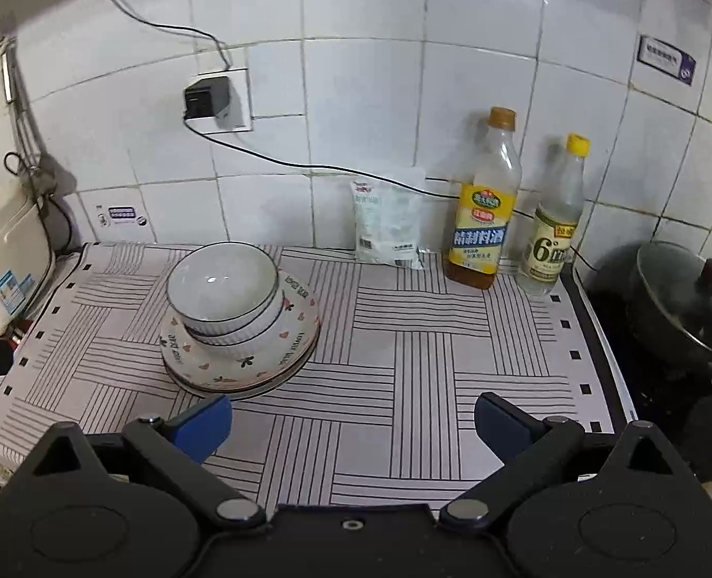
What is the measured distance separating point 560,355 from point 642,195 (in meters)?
0.300

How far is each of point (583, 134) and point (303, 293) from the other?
425mm

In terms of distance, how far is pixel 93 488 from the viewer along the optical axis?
5.1 cm

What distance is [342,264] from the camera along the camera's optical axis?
1.824 feet

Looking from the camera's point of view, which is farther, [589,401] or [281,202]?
[281,202]

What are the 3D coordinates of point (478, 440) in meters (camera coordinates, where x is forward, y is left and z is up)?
(0.348, -0.121, -0.148)

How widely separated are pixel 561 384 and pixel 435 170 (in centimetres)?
31.3

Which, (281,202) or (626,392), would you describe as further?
(281,202)

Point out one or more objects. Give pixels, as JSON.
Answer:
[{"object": "dark lidded pot", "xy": [691, 303]}]

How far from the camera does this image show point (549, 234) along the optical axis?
1.466ft

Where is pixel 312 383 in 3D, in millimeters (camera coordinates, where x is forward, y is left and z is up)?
(400, 46, -99)

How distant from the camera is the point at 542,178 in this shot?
1.575ft

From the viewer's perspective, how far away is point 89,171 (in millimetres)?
510

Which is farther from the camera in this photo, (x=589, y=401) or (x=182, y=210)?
(x=182, y=210)

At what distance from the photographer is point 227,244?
39.2 centimetres

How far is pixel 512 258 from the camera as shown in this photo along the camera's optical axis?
0.567 metres

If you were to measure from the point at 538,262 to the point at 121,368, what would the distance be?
0.550m

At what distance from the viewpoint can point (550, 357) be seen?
42.7 centimetres
